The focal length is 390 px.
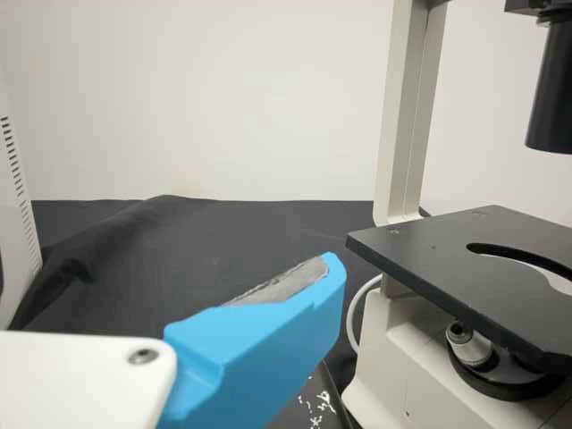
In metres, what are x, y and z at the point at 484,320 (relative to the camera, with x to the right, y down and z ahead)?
(0.105, 0.057, 0.209)

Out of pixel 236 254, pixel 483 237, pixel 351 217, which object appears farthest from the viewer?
pixel 351 217

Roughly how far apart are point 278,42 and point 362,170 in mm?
376

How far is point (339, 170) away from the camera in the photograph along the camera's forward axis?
1.023 meters

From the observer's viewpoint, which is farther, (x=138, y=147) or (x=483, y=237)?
(x=138, y=147)

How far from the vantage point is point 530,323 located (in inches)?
7.98

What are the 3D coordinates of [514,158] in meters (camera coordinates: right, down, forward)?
(0.554, -0.134, 0.959)

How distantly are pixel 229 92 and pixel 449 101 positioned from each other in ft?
1.727

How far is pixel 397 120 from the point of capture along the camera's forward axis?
1.136 ft

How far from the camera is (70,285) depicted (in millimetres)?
569

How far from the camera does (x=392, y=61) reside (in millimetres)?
340

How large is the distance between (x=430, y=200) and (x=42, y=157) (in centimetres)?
102.7

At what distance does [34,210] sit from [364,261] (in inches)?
33.39

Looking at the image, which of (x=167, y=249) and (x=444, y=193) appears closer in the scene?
(x=167, y=249)

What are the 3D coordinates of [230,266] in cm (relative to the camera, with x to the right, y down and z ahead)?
(-9.8, 9.2, 67.2)

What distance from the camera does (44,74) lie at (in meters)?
0.962

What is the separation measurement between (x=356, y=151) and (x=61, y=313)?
2.436 ft

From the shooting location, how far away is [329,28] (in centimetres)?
90.4

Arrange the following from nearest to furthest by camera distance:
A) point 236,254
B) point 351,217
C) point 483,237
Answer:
point 483,237 → point 236,254 → point 351,217

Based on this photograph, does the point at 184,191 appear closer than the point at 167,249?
No

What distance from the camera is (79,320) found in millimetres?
508

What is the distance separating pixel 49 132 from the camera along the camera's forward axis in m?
1.014

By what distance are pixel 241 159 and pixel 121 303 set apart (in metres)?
0.552
